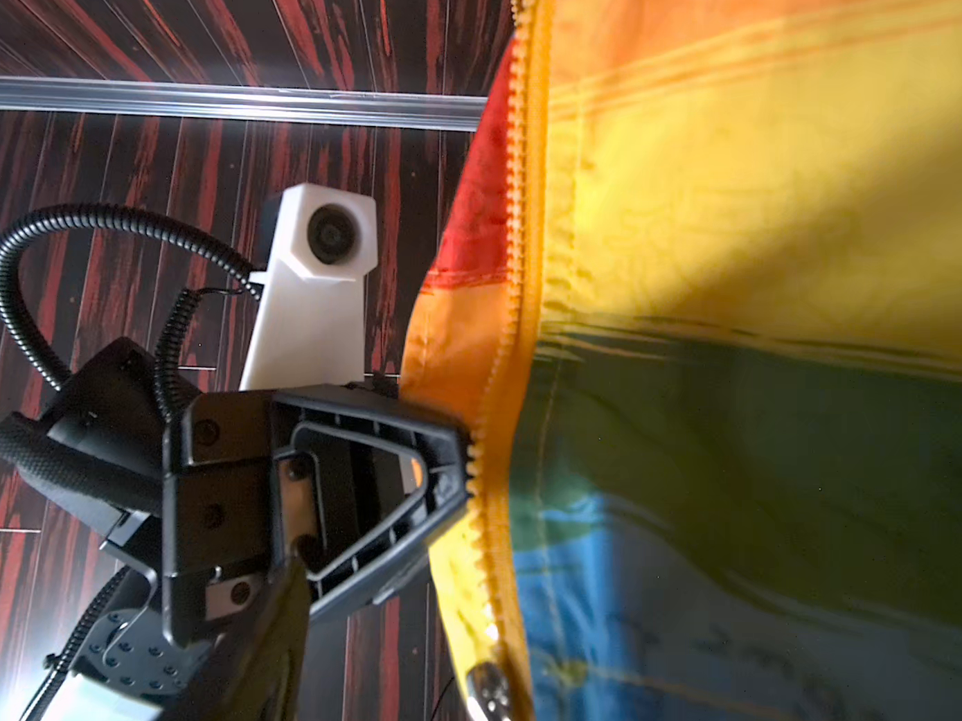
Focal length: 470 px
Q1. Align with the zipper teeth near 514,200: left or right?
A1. Right.

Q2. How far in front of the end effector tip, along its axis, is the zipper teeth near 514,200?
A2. Around 4.9 centimeters.

